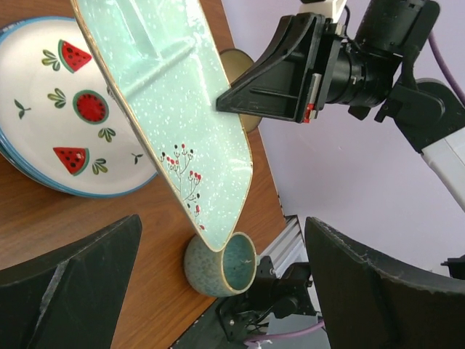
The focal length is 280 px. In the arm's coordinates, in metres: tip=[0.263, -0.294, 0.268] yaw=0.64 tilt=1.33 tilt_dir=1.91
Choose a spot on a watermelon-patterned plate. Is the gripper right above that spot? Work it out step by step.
Watermelon-patterned plate: at (67, 134)
Going straight down, the gripper lands at: (37, 250)
Error right in the picture ≈ -0.011 m (measured in the arm's xy plane; from this camera angle, the point appears right of the landing spot)
Error up in the picture ≈ 0.117 m
Picture right, in the arm's axes = (cos(yaw), sin(yaw)) = (cos(0.64), sin(0.64)) = (0.802, 0.597)
Picture up, in the arm's axes = (-sin(yaw), cos(yaw)) = (-0.597, 0.802)
Move = error right × picture right + error up × picture up = -0.011 × (0.802, 0.597) + 0.117 × (-0.597, 0.802) = (-0.079, 0.087) m
New position = tip + move = (0.263, -0.294) + (-0.079, 0.087) = (0.184, -0.207) m
Length of the move = √((-0.079)² + 0.087²) = 0.118 m
Lined up (within 0.02 m)? 0.118 ≥ 0.02, so no
